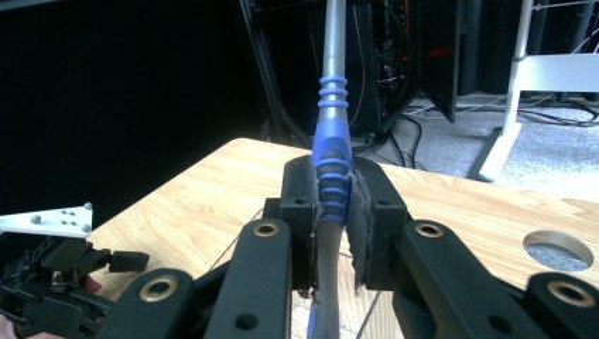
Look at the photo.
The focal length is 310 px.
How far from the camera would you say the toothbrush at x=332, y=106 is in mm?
104
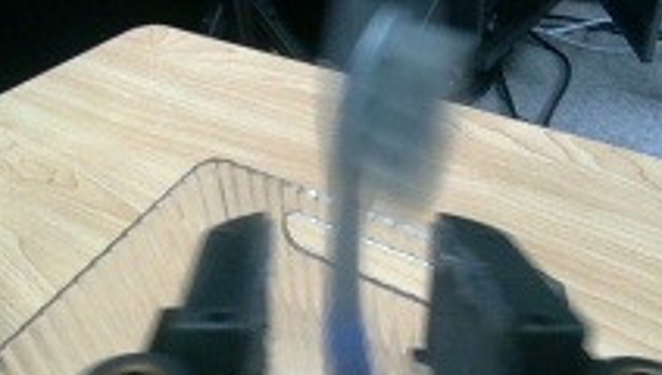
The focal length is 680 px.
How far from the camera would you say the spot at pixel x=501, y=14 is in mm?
1768
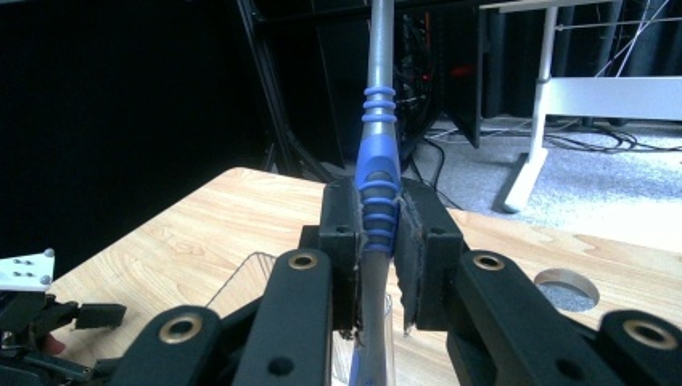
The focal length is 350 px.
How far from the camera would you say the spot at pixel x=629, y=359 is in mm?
52
